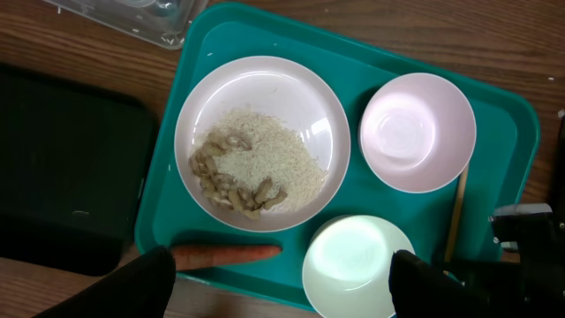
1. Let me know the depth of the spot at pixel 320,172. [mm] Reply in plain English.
Measured from the camera, the spot at pixel 320,172 is 322 millimeters away.
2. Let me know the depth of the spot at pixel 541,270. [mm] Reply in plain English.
Measured from the camera, the spot at pixel 541,270 is 218 millimeters away.
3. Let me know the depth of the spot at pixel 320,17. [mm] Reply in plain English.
Measured from the camera, the spot at pixel 320,17 is 319 millimeters away.
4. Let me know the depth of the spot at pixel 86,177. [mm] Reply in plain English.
Measured from the camera, the spot at pixel 86,177 is 314 millimeters away.
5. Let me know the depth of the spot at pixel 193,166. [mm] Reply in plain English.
Measured from the camera, the spot at pixel 193,166 is 306 millimeters away.
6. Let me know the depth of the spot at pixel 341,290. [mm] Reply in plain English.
Measured from the camera, the spot at pixel 341,290 is 331 millimeters away.
